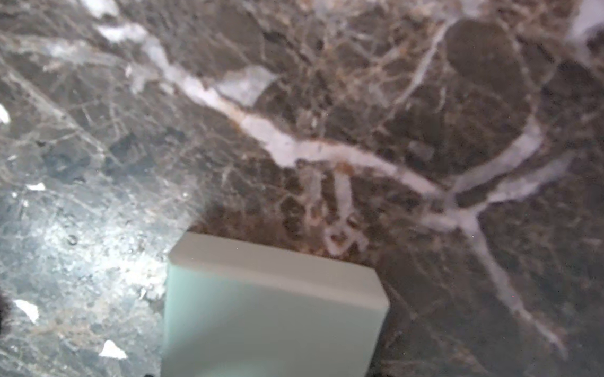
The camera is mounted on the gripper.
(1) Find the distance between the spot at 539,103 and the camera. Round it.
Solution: 9 centimetres
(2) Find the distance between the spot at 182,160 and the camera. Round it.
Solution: 9 centimetres
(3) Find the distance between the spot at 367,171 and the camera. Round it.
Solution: 9 centimetres
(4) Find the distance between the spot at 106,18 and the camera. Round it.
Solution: 8 centimetres
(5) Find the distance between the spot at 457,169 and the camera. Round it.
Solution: 9 centimetres
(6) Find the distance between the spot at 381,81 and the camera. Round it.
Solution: 8 centimetres
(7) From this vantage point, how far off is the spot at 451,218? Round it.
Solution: 9 centimetres
